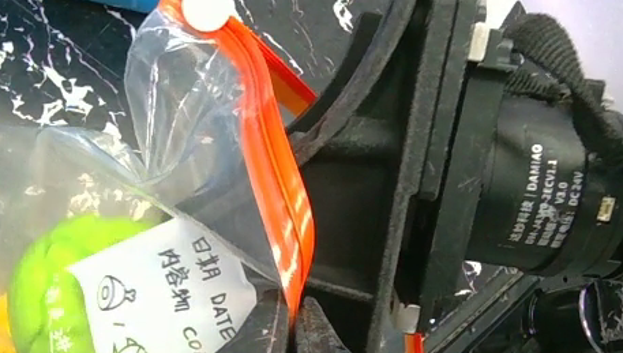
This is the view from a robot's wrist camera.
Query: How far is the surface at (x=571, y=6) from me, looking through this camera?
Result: 0.671 meters.
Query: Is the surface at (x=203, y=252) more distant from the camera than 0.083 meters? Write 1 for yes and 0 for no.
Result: 1
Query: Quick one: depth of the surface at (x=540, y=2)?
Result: 0.693 meters.
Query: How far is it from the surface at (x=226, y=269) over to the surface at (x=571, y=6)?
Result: 0.635 meters.
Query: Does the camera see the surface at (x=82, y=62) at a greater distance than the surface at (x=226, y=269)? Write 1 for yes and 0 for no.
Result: 1
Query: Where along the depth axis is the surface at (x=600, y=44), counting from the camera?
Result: 0.664 meters.
